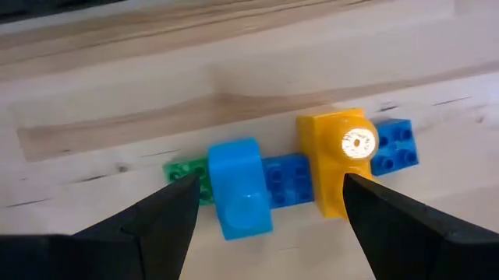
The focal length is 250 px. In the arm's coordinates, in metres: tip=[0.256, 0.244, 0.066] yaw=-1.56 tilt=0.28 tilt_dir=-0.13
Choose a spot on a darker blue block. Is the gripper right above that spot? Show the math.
Darker blue block: at (286, 179)
Going straight down, the gripper lands at: (265, 168)
Error right in the image ≈ 0.016 m
Error up in the image ≈ -0.011 m
Image right, in the arm's axes = (cos(yaw), sin(yaw)) = (cos(-1.56), sin(-1.56)) = (0.011, -1.000)
Image up, in the arm's axes = (-sin(yaw), cos(yaw)) = (1.000, 0.011)
Move = error right × image right + error up × image up = 0.016 × (0.011, -1.000) + (-0.011) × (1.000, 0.011) = (-0.011, -0.016) m
Goal = tip + move = (0.256, 0.244) + (-0.011, -0.016) = (0.245, 0.228) m
Distance to move = √((-0.011)² + (-0.016)²) = 0.019 m
Lined up (within 0.02 m)? 0.019 < 0.02, so yes
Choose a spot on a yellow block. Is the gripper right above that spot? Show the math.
Yellow block: at (331, 159)
Going straight down, the gripper lands at: (265, 168)
Error right in the image ≈ 0.039 m
Error up in the image ≈ 0.006 m
Image right, in the arm's axes = (cos(yaw), sin(yaw)) = (cos(-1.56), sin(-1.56)) = (0.011, -1.000)
Image up, in the arm's axes = (-sin(yaw), cos(yaw)) = (1.000, 0.011)
Move = error right × image right + error up × image up = 0.039 × (0.011, -1.000) + 0.006 × (1.000, 0.011) = (0.006, -0.039) m
Goal = tip + move = (0.256, 0.244) + (0.006, -0.039) = (0.262, 0.205) m
Distance to move = √(0.006² + (-0.039)²) = 0.039 m
Lined up (within 0.02 m)? 0.039 ≥ 0.02, so no
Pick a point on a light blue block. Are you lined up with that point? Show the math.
Light blue block: at (240, 187)
Going straight down, the gripper lands at: (265, 168)
Error right in the image ≈ -0.015 m
Error up in the image ≈ -0.009 m
Image right, in the arm's axes = (cos(yaw), sin(yaw)) = (cos(-1.56), sin(-1.56)) = (0.011, -1.000)
Image up, in the arm's axes = (-sin(yaw), cos(yaw)) = (1.000, 0.011)
Move = error right × image right + error up × image up = -0.015 × (0.011, -1.000) + (-0.009) × (1.000, 0.011) = (-0.009, 0.015) m
Goal = tip + move = (0.256, 0.244) + (-0.009, 0.015) = (0.247, 0.259) m
Distance to move = √((-0.009)² + 0.015²) = 0.017 m
Lined up (within 0.02 m)? 0.017 < 0.02, so yes
